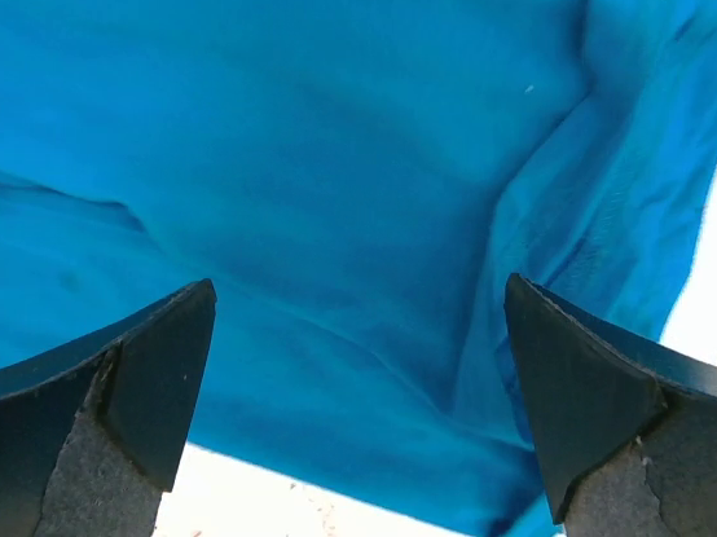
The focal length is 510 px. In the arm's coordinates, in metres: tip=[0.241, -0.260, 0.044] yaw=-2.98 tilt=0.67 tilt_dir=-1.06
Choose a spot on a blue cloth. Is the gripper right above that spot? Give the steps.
Blue cloth: at (353, 123)
Spot straight below the gripper: (380, 261)
Error right in the image ≈ -0.009 m
Error up in the image ≈ 0.047 m
Image right, in the arm's axes = (cos(yaw), sin(yaw)) = (cos(-2.98), sin(-2.98)) = (-0.987, -0.161)
Image up, in the arm's axes = (-sin(yaw), cos(yaw)) = (0.161, -0.987)
Move = error right * image right + error up * image up = -0.009 * (-0.987, -0.161) + 0.047 * (0.161, -0.987) = (0.016, -0.045) m
Goal = tip + move = (0.241, -0.260) + (0.016, -0.045) = (0.257, -0.305) m
Distance to move = sqrt(0.016^2 + (-0.045)^2) = 0.048 m
Lined up (within 0.02 m)? 0.048 >= 0.02, so no
